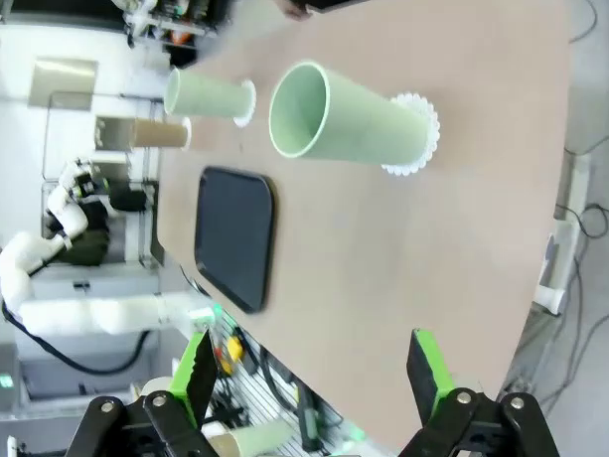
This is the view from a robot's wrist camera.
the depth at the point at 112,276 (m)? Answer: 3.8 metres
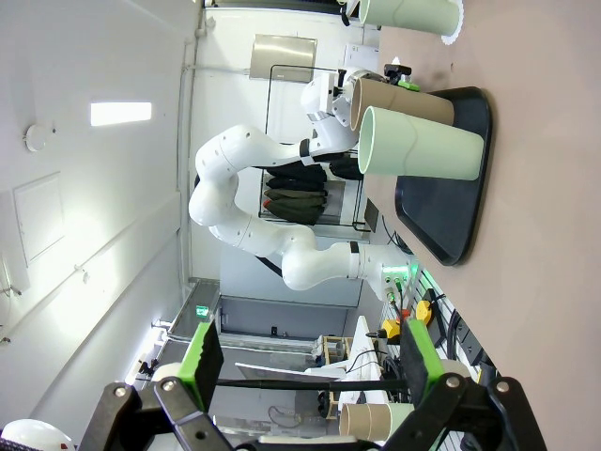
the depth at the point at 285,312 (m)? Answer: 5.0 metres
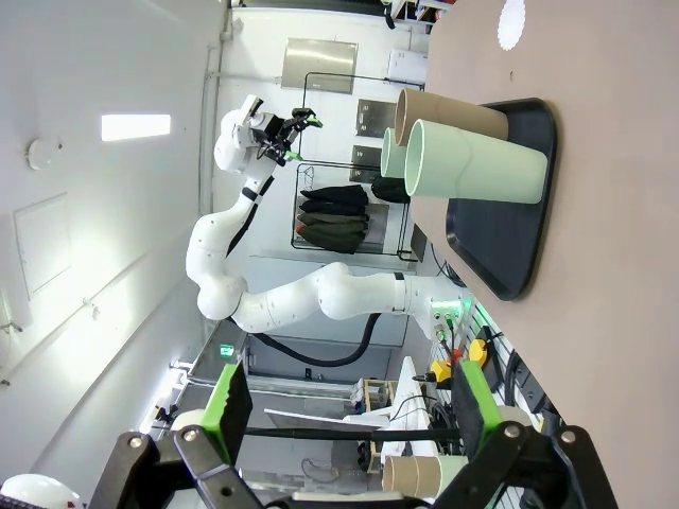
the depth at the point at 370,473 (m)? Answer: 2.9 metres
